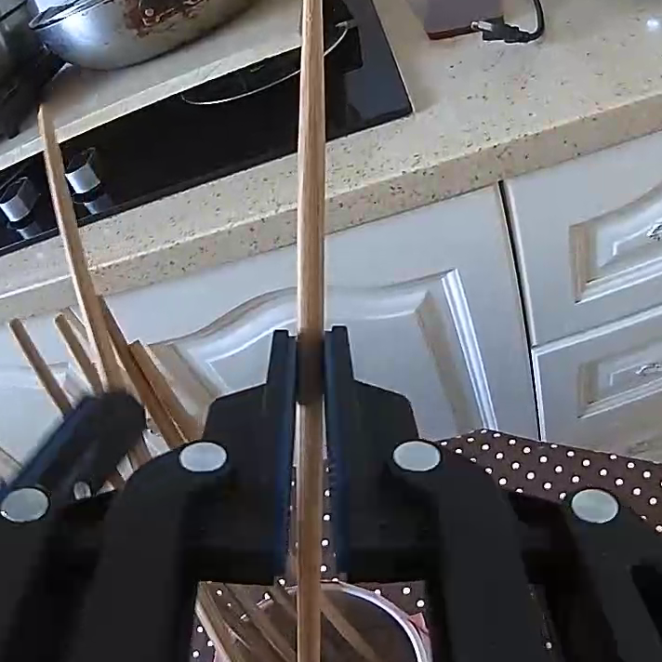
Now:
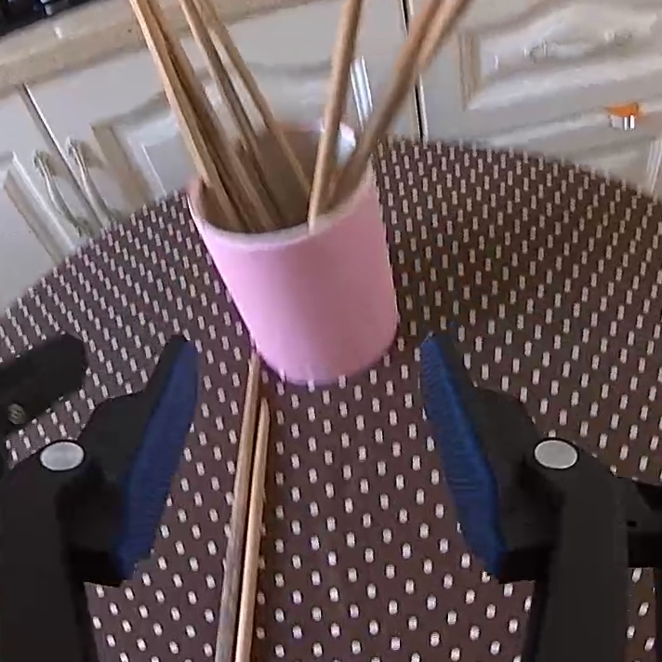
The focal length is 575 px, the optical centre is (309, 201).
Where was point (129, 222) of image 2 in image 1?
hidden
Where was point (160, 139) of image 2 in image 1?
[226, 354]
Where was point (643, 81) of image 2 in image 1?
out of view
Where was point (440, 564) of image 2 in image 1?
out of view
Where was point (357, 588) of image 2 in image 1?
out of view
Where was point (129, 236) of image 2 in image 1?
hidden
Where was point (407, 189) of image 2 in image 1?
hidden
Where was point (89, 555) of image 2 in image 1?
on the gripper
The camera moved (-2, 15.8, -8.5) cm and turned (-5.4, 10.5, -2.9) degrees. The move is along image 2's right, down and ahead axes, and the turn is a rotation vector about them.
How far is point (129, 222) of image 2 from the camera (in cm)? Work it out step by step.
Same point in image 1: hidden, so can't triangulate
Estimated depth ≈ 40.9 cm
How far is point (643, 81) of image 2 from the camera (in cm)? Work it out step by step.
Same point in image 1: out of view, so can't triangulate
Estimated depth ≈ 61.0 cm
